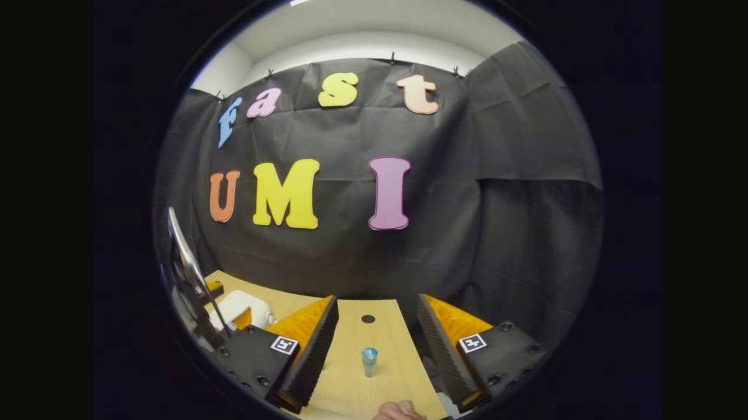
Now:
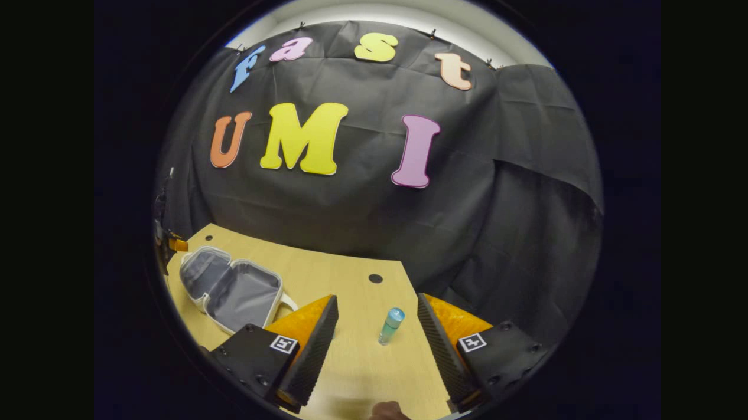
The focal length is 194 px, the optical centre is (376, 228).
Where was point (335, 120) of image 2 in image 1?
[310, 176]
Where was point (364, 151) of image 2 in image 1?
[340, 202]
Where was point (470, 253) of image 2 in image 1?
[470, 282]
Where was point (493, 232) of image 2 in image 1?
[489, 258]
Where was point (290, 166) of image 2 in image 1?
[278, 222]
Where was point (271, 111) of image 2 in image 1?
[255, 171]
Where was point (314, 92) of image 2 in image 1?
[288, 148]
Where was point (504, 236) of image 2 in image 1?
[501, 259]
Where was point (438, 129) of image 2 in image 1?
[408, 165]
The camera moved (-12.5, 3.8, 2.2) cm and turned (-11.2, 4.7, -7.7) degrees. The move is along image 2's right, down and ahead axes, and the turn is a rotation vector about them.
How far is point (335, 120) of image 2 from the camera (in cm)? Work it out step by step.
Same point in image 1: (310, 176)
Lens distortion: too large to triangulate
Estimated depth: about 61.7 cm
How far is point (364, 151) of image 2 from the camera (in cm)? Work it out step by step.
Same point in image 1: (340, 202)
Lens distortion: too large to triangulate
Estimated depth: about 67.2 cm
